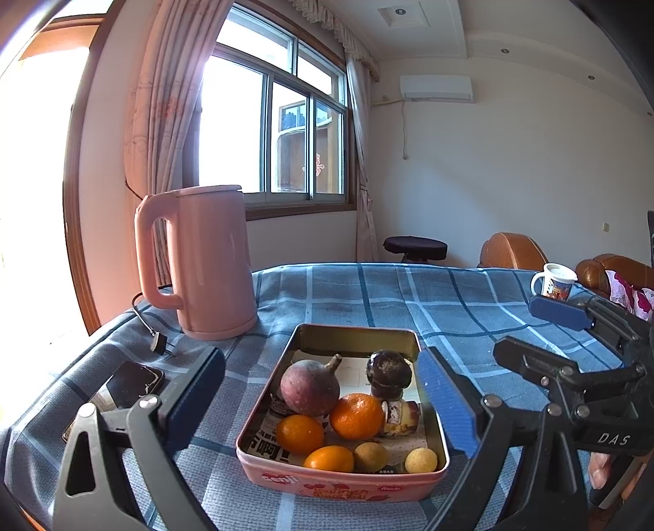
Along the viewing direction, how far away is the purple-red round fruit seen at (310,387)?
1: 26.4 centimetres
2: 38.0 centimetres
3: 54.8 centimetres
4: 18.3 centimetres
Answer: 4
camera-to-dark fruit seen at (388,374) minus camera-to-pink tin box seen at (339,481)?
1: 5.5 centimetres
2: 8.3 centimetres
3: 12.6 centimetres
4: 19.2 centimetres
Answer: 2
Please determine how far apart the phone seen at (122,387) and the pink electric kettle seen at (204,261) are.
1: 14.1 centimetres
2: 20.9 centimetres
Answer: 2
